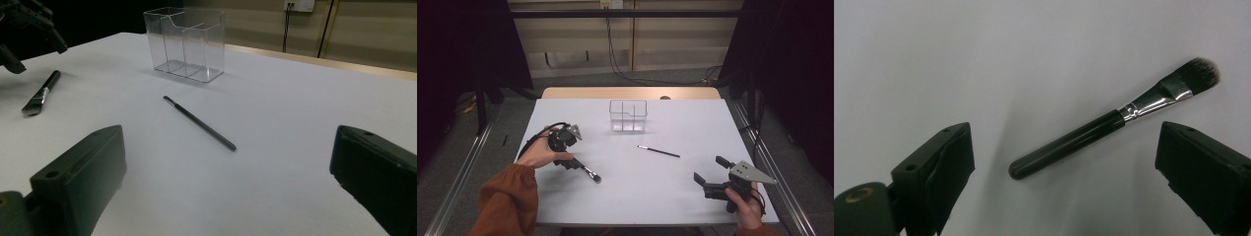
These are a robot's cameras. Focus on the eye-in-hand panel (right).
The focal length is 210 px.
Question: Distance of the brush at 1108,126 from the lens in inches?
Answer: 4.9 in.

Question: What's the camera depth reading for pixel 1155,33 in inches?
Answer: 5.5 in.

Question: What's the depth to pixel 1004,153 in inches?
Answer: 5.4 in.

Question: Along the viewing direction, how far away is pixel 851,16 in inches?
Answer: 5.6 in.

